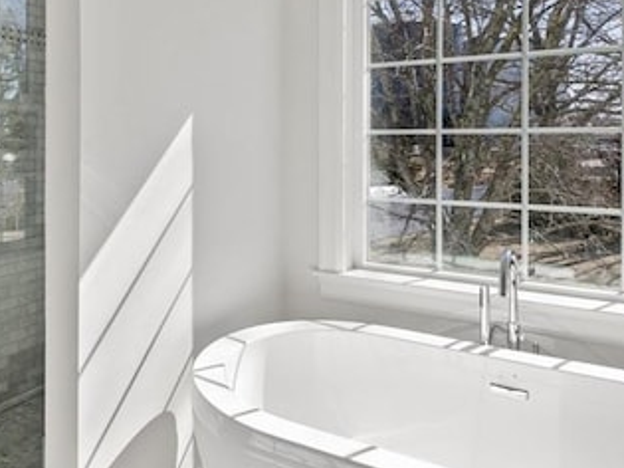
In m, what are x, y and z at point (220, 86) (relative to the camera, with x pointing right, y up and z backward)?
(-0.34, 0.55, -2.25)

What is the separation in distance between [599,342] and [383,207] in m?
0.91

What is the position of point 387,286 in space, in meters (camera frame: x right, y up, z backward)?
(0.28, -0.20, -2.55)

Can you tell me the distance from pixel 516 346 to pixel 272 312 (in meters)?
0.98

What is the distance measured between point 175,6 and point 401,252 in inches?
54.5

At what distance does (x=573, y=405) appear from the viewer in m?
2.04

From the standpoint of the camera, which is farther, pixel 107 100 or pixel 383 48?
pixel 383 48

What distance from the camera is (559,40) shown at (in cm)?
236

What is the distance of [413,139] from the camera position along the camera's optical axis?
8.64ft

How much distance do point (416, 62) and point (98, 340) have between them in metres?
1.67

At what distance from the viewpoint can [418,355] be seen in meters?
2.23

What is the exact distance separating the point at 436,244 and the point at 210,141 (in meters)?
1.03

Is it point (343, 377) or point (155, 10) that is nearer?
point (155, 10)

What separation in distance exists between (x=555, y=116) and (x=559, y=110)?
0.08 ft

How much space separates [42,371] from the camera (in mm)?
2053

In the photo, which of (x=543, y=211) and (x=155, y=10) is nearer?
(x=155, y=10)

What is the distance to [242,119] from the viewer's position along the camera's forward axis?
2.41m

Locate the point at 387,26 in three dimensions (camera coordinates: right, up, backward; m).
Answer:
(0.31, 0.88, -2.62)

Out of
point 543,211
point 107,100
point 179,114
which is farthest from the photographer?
point 543,211

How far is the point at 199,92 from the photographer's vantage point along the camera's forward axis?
2.12 metres

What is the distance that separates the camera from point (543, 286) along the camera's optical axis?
244 cm

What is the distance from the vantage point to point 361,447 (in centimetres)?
150

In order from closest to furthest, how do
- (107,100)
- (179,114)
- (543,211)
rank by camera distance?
1. (107,100)
2. (179,114)
3. (543,211)
